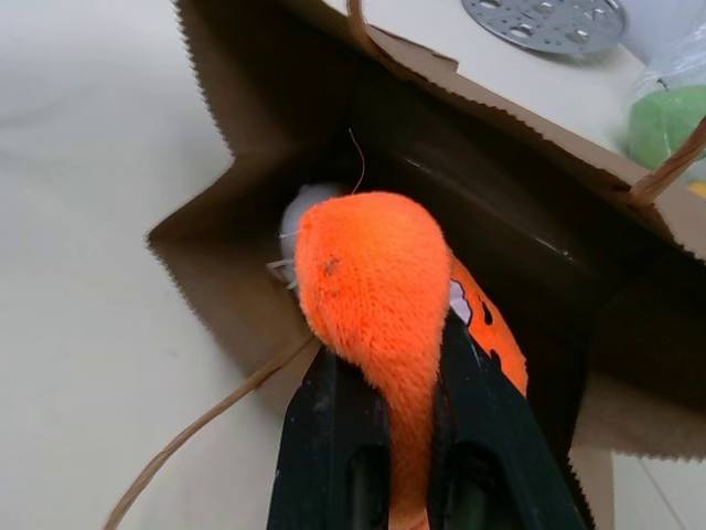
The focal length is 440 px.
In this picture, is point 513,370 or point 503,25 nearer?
point 513,370

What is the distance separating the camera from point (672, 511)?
21.2 centimetres

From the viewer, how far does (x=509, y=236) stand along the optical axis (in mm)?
218

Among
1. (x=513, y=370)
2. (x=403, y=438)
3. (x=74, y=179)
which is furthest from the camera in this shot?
(x=74, y=179)

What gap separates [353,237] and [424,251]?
12 millimetres

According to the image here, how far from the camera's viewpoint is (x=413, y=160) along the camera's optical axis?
22.7 centimetres

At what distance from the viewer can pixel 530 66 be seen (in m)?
0.416

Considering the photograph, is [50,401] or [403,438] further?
[50,401]

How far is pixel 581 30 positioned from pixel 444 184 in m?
0.344

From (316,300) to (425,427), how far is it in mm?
26

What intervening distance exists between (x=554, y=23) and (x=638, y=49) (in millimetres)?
115

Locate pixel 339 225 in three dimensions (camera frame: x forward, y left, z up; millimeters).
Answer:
(75, 1, 7)

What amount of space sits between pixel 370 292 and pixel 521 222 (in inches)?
6.59

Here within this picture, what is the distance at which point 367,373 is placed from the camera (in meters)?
0.065

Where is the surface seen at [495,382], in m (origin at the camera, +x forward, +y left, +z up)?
(0.066, -0.022, -0.018)

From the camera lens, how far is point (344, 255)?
0.071m

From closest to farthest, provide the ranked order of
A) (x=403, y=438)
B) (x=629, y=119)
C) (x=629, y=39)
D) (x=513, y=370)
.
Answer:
1. (x=403, y=438)
2. (x=513, y=370)
3. (x=629, y=119)
4. (x=629, y=39)

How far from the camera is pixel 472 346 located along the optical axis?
72 millimetres

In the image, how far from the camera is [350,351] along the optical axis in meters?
0.067

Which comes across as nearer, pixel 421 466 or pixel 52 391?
pixel 421 466

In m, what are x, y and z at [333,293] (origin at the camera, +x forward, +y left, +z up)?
(0.070, 0.002, -0.005)

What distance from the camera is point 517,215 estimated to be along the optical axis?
0.211 metres
